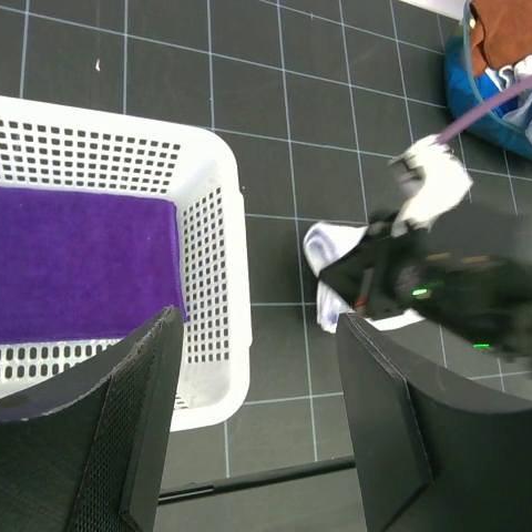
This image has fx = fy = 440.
**Question:** How far is the cloth at (328, 243) laterally from where the fingertips are?
**Answer:** Right 6.8cm.

**Question:** hmm, the dark purple towel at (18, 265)... left of my hand or right?
**Answer:** Left.

**Question:** In the approach direction, what's the distance between the fingertips and the cloth at (328, 243)?
**Answer:** About 23.5cm.

**Question:** How far ahead of your fingertips is the dark purple towel, counting only the way the gripper faces?
**Answer:** About 17.4cm.

